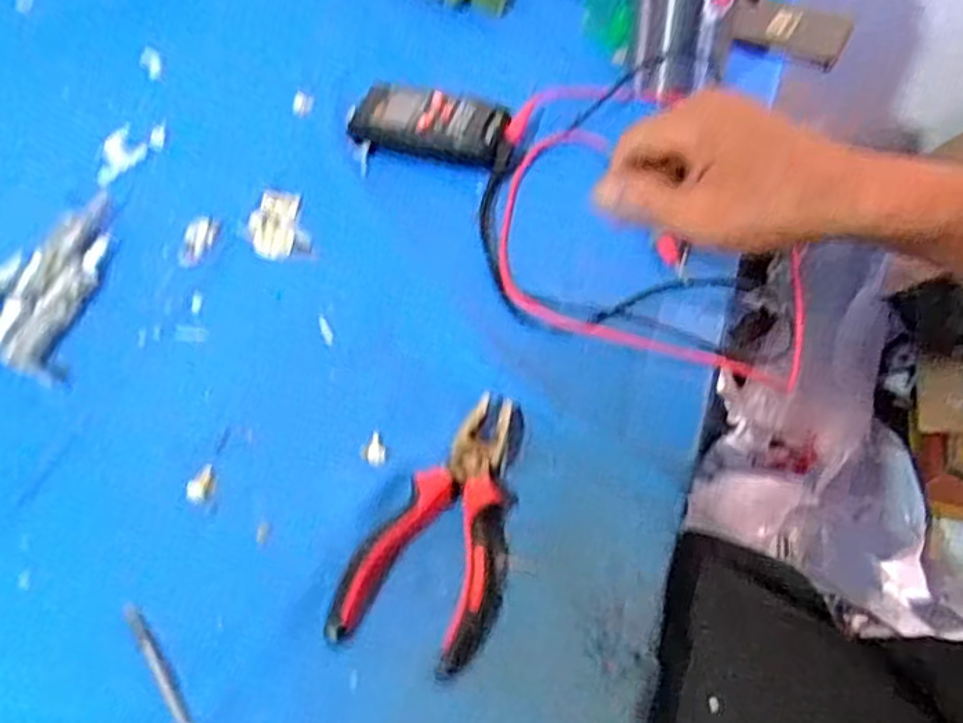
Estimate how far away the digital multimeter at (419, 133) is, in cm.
60.8
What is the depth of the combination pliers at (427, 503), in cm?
43.7
